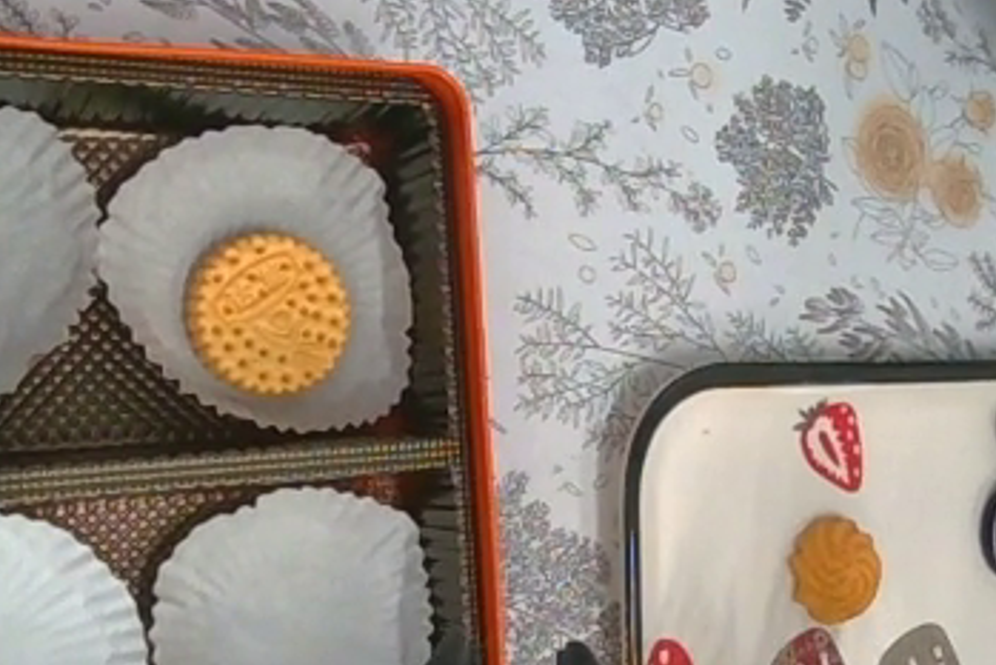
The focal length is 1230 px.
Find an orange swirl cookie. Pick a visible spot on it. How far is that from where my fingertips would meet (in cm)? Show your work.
Where the fingertips would meet: pixel (521, 656), depth ≈ 14.9 cm
Orange swirl cookie: pixel (831, 560), depth ≈ 47.9 cm
Ahead = object depth − fingertip depth = 47.9 − 14.9 = 33.0 cm
Right of the fingertips ≈ 11.6 cm
Down from the fingertips ≈ 0.4 cm
Straight-line distance = √(ahead² + right² + down²) = √(33.0² + 11.6² + 0.4²) = 35.0 cm
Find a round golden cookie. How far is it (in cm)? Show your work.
Position in the image: (269, 301)
Edges: (186, 315), (349, 315)
Apparent span = 349 − 186 = 163 px
True span ≈ 4.8 cm
Depth = focal length × true span ÷ apparent span = 1230 × 4.8 ÷ 163 = 36.2 cm
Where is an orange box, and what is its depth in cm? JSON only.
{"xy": [101, 458], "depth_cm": 33.6}
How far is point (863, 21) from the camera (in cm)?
49.2
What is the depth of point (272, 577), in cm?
37.6
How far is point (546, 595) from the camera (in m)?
0.43
